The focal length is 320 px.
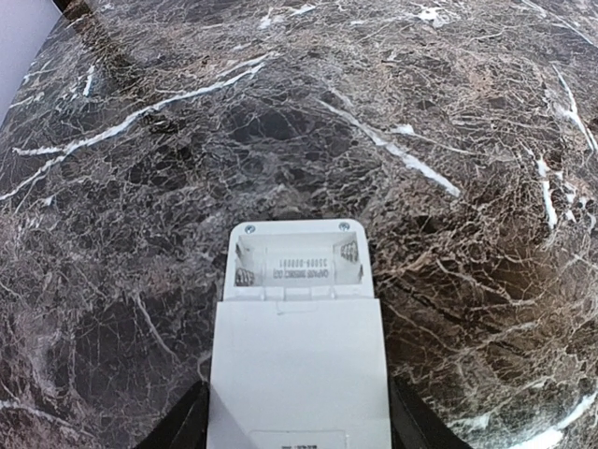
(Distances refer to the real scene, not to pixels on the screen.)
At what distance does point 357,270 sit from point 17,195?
242mm

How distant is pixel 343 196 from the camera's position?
141 mm

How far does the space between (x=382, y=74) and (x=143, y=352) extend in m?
0.189

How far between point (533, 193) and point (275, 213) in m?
0.129

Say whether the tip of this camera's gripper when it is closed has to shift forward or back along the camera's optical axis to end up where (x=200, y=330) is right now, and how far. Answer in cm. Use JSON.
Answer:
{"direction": "forward", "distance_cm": 3.7}

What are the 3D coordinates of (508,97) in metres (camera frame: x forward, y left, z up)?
(0.147, -0.127, 0.075)

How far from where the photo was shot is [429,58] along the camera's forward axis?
16.3 centimetres

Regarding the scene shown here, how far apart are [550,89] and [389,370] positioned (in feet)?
0.643

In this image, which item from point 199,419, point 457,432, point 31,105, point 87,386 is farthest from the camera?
point 31,105

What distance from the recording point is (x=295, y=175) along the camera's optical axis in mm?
148

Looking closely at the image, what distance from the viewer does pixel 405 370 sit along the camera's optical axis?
113mm

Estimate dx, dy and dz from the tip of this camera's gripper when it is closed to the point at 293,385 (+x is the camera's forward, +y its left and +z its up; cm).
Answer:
(-0.7, 0.2, 0.7)

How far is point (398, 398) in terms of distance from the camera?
0.079m

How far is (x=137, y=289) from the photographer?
140 millimetres

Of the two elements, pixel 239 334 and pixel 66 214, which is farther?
pixel 66 214

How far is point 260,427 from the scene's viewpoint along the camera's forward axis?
0.260 ft

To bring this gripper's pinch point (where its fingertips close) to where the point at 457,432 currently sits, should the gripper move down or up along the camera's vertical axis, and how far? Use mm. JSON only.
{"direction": "down", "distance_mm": 30}

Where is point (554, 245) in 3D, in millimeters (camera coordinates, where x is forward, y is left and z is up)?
(118, -126, -9)

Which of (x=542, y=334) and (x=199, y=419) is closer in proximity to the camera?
(x=199, y=419)

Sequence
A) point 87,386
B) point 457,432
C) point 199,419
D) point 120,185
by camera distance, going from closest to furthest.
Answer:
1. point 199,419
2. point 457,432
3. point 87,386
4. point 120,185

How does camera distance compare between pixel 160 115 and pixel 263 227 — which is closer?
pixel 263 227

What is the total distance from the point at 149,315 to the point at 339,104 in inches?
5.55

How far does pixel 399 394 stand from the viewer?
0.261ft

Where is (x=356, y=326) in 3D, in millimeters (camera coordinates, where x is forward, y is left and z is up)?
(96, -20, -32)

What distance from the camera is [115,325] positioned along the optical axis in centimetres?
13.6

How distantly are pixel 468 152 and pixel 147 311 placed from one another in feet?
0.566

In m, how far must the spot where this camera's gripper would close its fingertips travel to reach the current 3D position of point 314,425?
0.015
